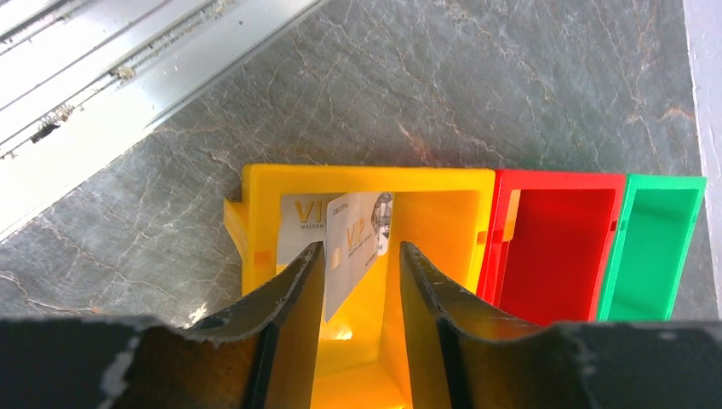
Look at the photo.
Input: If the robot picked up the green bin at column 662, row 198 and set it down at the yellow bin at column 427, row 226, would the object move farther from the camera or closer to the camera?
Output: Closer.
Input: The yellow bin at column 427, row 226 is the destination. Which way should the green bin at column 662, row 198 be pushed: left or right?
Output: Left.
